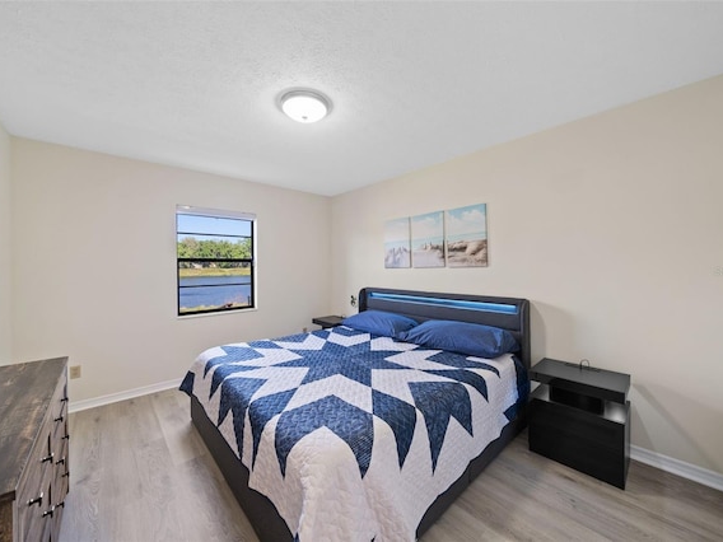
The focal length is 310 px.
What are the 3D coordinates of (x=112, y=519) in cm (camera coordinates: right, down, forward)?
(-133, 133, 159)

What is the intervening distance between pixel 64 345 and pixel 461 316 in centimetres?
372

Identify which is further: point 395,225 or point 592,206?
point 395,225

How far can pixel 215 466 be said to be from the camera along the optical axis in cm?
204

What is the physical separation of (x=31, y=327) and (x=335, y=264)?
11.0ft

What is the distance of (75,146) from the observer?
2.75 meters

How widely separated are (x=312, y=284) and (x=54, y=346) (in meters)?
2.84

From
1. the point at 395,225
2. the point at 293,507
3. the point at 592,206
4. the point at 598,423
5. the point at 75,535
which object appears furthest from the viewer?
the point at 395,225

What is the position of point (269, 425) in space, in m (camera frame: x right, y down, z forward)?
(-0.44, 0.74, 1.45)

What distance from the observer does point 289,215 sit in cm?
432

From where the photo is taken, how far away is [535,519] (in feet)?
5.44

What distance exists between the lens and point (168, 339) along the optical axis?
10.9 ft

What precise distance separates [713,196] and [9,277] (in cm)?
513

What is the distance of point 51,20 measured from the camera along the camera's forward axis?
138cm

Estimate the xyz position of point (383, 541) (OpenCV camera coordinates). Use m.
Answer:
(0.09, 1.11, 1.26)

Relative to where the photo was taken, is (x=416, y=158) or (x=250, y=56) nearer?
(x=250, y=56)

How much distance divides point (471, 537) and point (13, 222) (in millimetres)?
4024

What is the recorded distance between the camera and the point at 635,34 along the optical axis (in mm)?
1569

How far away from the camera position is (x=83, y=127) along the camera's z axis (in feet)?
7.80

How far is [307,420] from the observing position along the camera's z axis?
1439 millimetres

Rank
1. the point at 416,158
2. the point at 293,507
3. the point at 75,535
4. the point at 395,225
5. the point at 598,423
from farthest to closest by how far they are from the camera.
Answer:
the point at 395,225
the point at 416,158
the point at 598,423
the point at 75,535
the point at 293,507

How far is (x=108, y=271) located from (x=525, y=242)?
155 inches

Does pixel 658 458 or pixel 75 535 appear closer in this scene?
pixel 75 535
